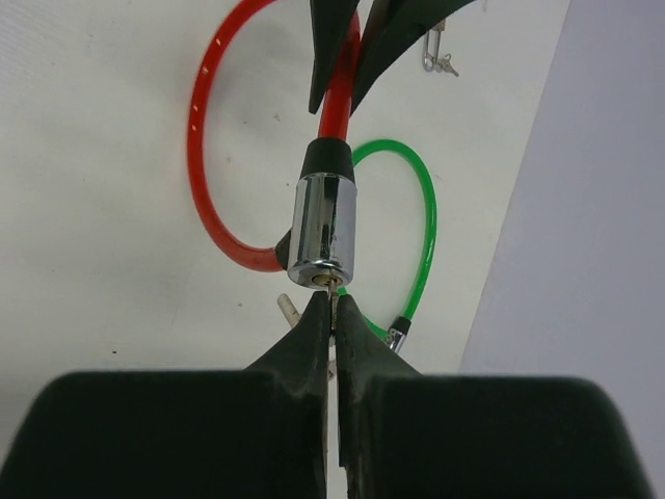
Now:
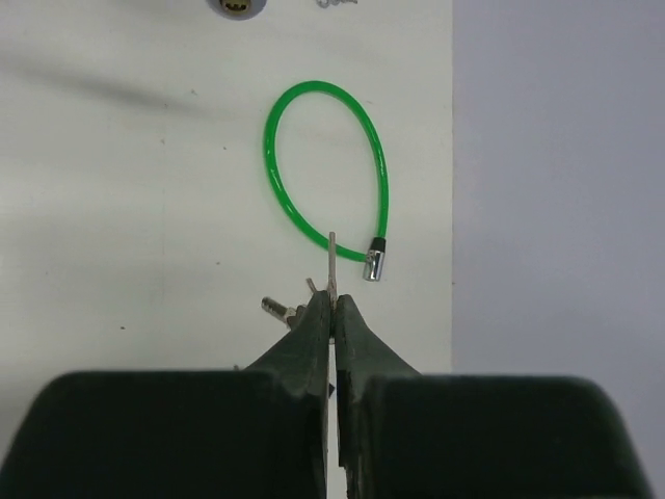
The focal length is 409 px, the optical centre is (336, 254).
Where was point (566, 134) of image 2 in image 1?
[623, 276]
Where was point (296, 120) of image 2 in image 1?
[366, 175]
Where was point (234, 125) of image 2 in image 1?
hidden
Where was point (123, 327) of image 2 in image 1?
[114, 351]
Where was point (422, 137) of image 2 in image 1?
[473, 226]
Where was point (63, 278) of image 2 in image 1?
[70, 280]
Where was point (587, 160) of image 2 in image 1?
[639, 311]
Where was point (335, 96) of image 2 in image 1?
[409, 161]
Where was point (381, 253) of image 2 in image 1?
[403, 335]
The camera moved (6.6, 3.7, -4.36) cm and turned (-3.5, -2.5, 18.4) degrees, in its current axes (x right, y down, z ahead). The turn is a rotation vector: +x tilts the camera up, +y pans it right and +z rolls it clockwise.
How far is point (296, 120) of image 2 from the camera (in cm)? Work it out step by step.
Same point in image 1: (366, 175)
Lens distortion: small
Without the rotation = (366, 175) rotated by (3.5, 2.5, -18.4) degrees = (353, 140)
Parallax in x = 353 - 296 = 57 px
Pixels from centre = 353 - 336 = 17 px
Depth = (focal length · move right - pixels from centre · move ahead) / parallax = (409 · 6.6 - 17 · (-4.36)) / 57 = (2699.4 - (-74.12)) / 57 = 2773.52 / 57 = 48.7 cm
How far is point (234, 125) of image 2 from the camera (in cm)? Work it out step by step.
Same point in image 1: hidden, so can't triangulate
Estimated depth ≈ 43.1 cm
